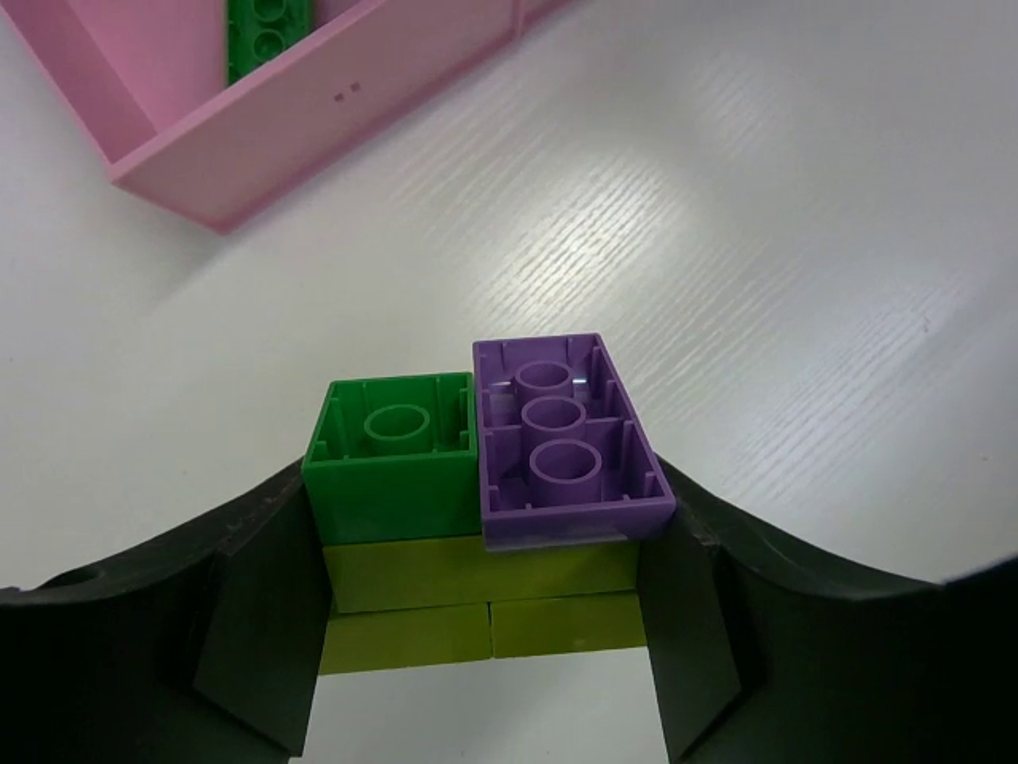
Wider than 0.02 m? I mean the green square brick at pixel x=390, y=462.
yes

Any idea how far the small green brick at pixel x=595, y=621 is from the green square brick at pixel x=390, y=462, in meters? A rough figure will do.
~0.06 m

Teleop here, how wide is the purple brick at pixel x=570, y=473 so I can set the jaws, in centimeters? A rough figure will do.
~3 cm

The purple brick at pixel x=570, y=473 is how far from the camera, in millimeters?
~107 mm

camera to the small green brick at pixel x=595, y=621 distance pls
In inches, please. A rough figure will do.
~5 in

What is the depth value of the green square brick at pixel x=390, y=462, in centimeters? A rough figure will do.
~11 cm

